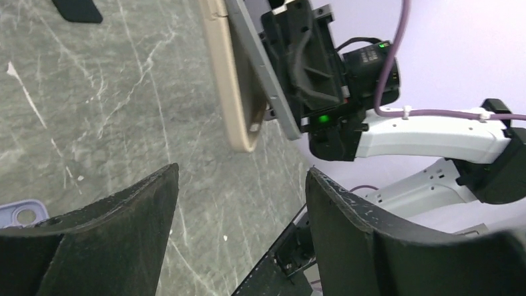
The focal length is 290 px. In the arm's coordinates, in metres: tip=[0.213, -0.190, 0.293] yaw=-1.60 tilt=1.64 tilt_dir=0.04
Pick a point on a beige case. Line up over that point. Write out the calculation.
Beige case: pixel (239, 88)
Spot straight below the gripper: (55, 290)
Offset right in the image ≈ -0.021 m (measured in the arm's xy plane; from this camera angle, the point appears right of the landing spot)
Offset up in the image ≈ 0.031 m
Image right, in the arm's axes = (cos(yaw), sin(yaw)) = (cos(-1.60), sin(-1.60)) = (-0.029, -1.000)
Image up, in the arm's axes = (-sin(yaw), cos(yaw)) = (1.000, -0.029)
Move = offset right · image right + offset up · image up = -0.021 · (-0.029, -1.000) + 0.031 · (1.000, -0.029) = (0.032, 0.020) m
New position = tip + move = (0.213, -0.190) + (0.032, 0.020) = (0.245, -0.170) m
Distance to move = √(0.032² + 0.020²) = 0.038 m
Lined up to begin with (within 0.02 m)? 0.038 ≥ 0.02, so no
